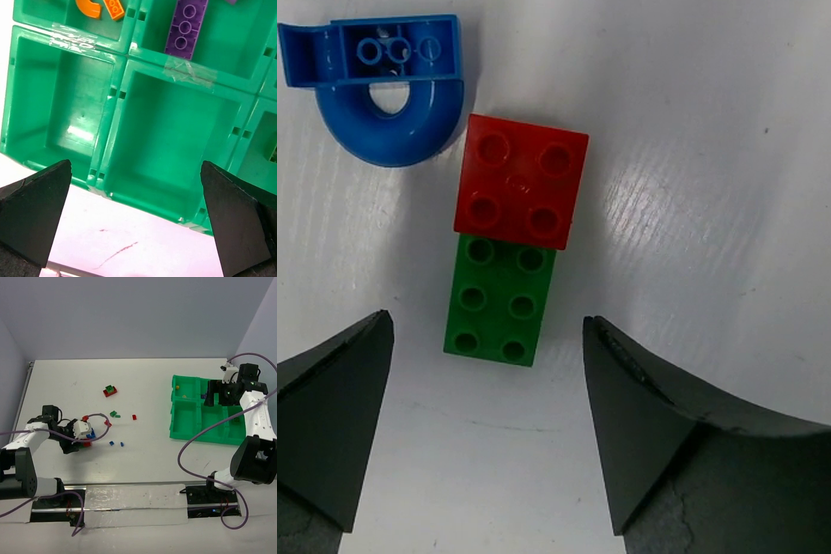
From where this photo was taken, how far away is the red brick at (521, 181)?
~12.4 cm
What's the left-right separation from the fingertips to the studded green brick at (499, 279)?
0.4 cm to the right
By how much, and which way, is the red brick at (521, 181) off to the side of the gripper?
1.0 cm to the right
